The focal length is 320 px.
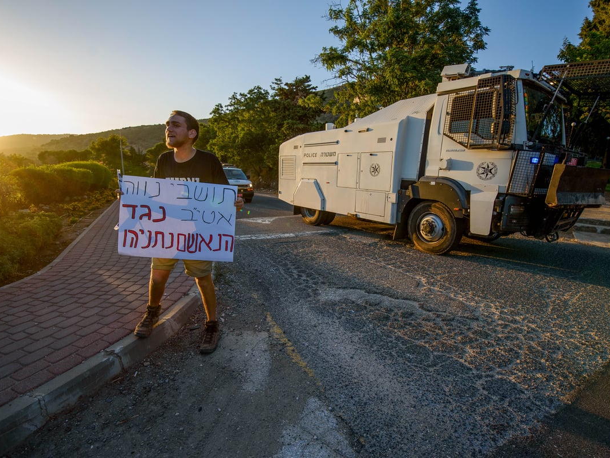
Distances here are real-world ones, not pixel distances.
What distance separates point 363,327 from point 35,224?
20.8ft

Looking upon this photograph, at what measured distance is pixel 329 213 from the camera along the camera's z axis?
8929mm

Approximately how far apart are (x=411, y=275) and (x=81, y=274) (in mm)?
4793

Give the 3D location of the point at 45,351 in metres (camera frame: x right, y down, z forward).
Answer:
(-2.11, 1.00, 2.71)

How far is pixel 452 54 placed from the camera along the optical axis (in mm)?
12955

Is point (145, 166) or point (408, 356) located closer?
point (408, 356)

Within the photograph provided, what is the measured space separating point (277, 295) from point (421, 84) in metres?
10.9

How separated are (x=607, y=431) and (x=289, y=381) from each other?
2177 mm

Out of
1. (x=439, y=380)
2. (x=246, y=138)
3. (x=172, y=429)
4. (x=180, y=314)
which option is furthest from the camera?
(x=246, y=138)

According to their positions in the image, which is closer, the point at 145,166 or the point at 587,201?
the point at 587,201

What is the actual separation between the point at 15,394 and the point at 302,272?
3.51 meters

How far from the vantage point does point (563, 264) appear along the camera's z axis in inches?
220

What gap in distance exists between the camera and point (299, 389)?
243 centimetres

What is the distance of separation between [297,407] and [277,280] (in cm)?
265

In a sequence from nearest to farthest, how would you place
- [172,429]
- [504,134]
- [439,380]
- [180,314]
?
[172,429]
[439,380]
[180,314]
[504,134]

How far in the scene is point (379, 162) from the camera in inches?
266

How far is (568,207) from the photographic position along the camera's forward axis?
5006mm

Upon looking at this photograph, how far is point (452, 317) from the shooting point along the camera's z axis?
3.55 m

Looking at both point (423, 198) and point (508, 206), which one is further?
point (423, 198)

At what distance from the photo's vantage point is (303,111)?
24.1m

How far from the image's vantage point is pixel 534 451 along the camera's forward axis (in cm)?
186

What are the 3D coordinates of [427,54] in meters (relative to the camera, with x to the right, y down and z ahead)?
(4.85, -6.86, 12.28)

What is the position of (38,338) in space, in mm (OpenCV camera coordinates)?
(-2324, 961, 2904)
